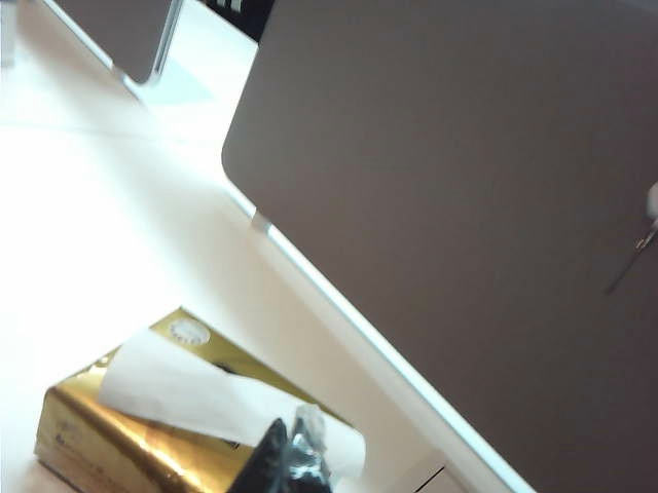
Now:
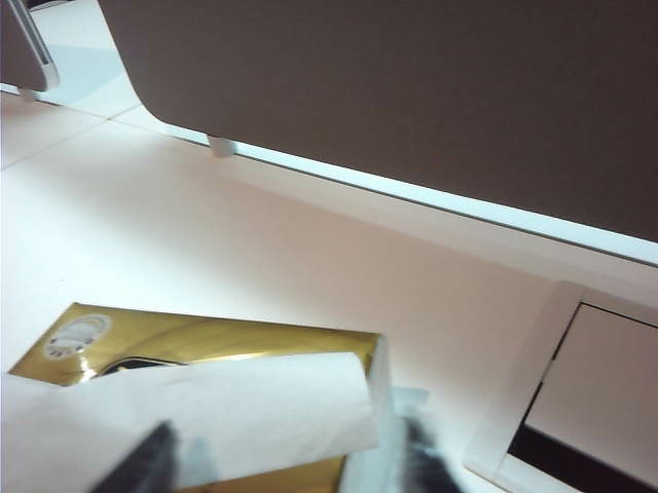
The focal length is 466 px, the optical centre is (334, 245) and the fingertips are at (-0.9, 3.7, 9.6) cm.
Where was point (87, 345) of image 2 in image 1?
[198, 342]
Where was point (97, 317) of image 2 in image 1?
[201, 327]
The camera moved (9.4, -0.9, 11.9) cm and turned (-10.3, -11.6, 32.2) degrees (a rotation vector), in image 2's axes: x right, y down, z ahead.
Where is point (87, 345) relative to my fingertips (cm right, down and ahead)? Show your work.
Match in image 1: (198, 342)
Lens distortion: small
Without the rotation = (198, 342) rotated by (10.3, 11.6, -32.2) degrees = (339, 288)
Parallax in x = 339 - 87 = 252 px
Pixels from centre = 339 - 334 = 5 px
Depth = (focal length * move right - pixels from centre * move ahead) / parallax = (466 * 9.4 - 5 * 11.9) / 252 = (4380.4 - 59.5) / 252 = 4320.9 / 252 = 17.1 cm
Right of the camera = (x - centre x) * depth / focal length = (87 - 334) * 17.1 / 466 = -9.1 cm
Down from the camera = (y - centre y) * depth / focal length = (345 - 245) * 17.1 / 466 = 3.7 cm
From the fingertips = (right, down, depth) - fingertips = (-9.1, 3.7, 17.1) - (-0.9, 3.7, 9.6) = (-8.2, 0.0, 7.5) cm
Between the fingers? no
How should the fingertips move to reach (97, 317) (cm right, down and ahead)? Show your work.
Match in image 1: (201, 327)
Lens distortion: small
Without the rotation = (201, 327) rotated by (10.3, 11.6, -32.2) degrees = (334, 275)
Parallax in x = 334 - 97 = 237 px
Pixels from centre = 334 - 334 = 0 px
Depth = (focal length * move right - pixels from centre * move ahead) / parallax = (466 * 9.4 - 0 * 11.9) / 237 = (4380.4 - 0) / 237 = 4380.4 / 237 = 18.5 cm
Right of the camera = (x - centre x) * depth / focal length = (97 - 334) * 18.5 / 466 = -9.4 cm
Down from the camera = (y - centre y) * depth / focal length = (317 - 245) * 18.5 / 466 = 2.9 cm
From the fingertips = (right, down, depth) - fingertips = (-9.4, 2.9, 18.5) - (-0.9, 3.7, 9.6) = (-8.5, -0.8, 8.9) cm
Between the fingers? no
